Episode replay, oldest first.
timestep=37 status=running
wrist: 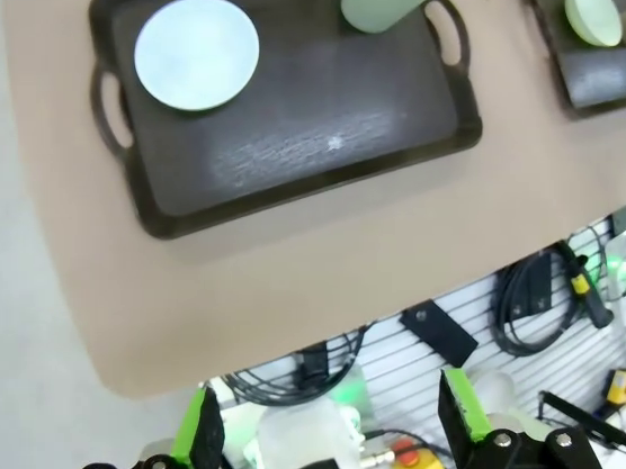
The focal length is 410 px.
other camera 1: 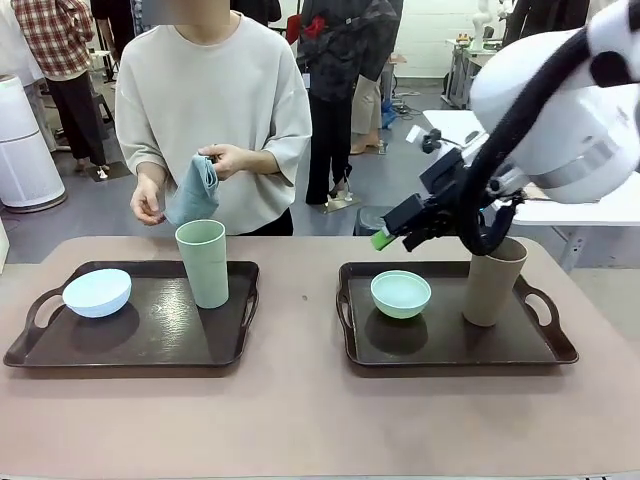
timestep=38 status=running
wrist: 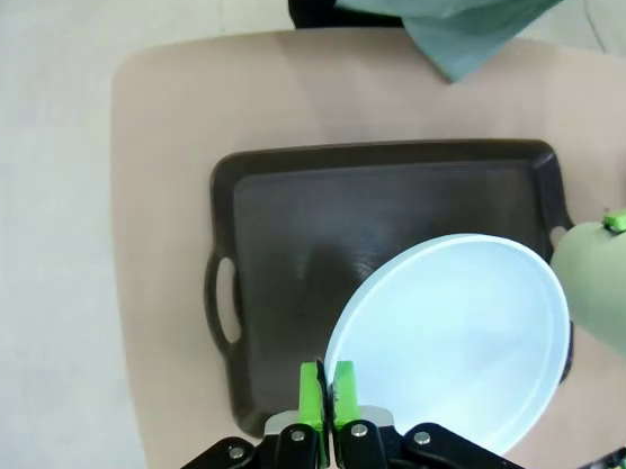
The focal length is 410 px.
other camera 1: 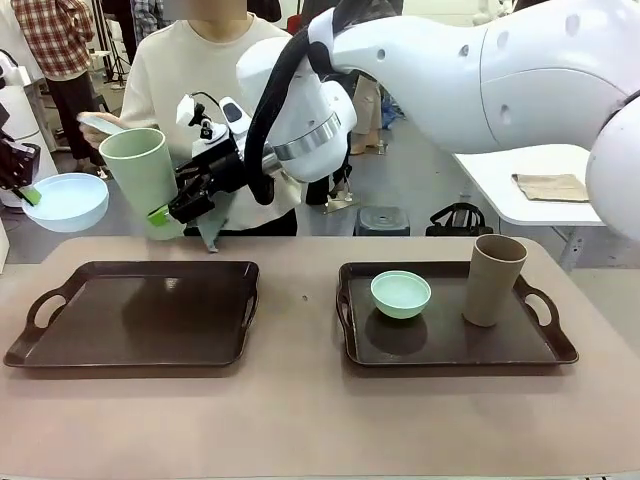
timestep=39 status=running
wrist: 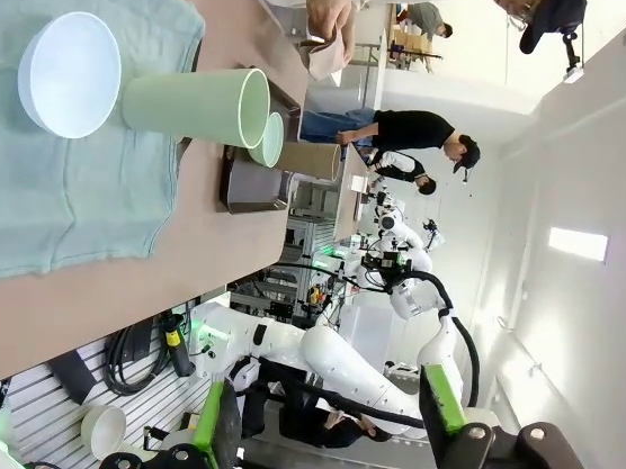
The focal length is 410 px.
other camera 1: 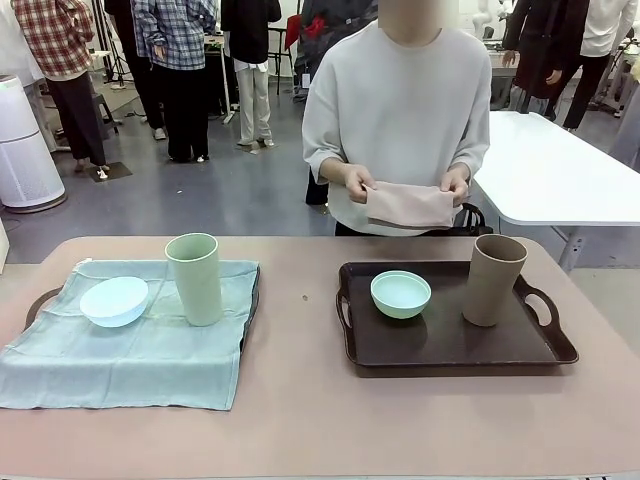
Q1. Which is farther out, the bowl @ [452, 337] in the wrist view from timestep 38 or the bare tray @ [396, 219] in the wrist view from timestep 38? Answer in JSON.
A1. {"estimate": "bare tray"}

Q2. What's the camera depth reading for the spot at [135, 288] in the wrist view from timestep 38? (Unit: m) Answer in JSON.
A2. {"estimate_m": 0.383}

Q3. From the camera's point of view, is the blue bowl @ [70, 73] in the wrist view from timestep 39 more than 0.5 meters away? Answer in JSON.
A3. {"estimate": false}

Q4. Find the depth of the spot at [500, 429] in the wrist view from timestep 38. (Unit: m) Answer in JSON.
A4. {"estimate_m": 0.167}

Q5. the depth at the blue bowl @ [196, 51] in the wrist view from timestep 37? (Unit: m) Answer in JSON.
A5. {"estimate_m": 0.367}

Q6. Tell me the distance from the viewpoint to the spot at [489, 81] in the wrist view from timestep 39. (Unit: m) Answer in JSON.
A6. {"estimate_m": 4.221}

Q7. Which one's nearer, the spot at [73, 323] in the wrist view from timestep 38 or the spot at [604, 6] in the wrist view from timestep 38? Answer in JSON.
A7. {"estimate": "spot at [73, 323] in the wrist view from timestep 38"}

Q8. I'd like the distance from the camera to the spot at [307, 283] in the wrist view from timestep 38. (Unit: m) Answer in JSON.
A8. {"estimate_m": 0.408}

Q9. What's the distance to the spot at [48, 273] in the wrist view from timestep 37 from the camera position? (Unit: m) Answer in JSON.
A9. {"estimate_m": 0.982}

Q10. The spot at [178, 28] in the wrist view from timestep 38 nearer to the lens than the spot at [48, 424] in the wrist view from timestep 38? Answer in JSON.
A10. {"estimate": false}

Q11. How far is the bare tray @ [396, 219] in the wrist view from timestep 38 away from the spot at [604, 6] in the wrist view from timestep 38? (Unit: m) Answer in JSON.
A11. {"estimate_m": 2.017}

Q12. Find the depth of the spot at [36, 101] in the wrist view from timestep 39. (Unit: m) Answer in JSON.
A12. {"estimate_m": 0.289}

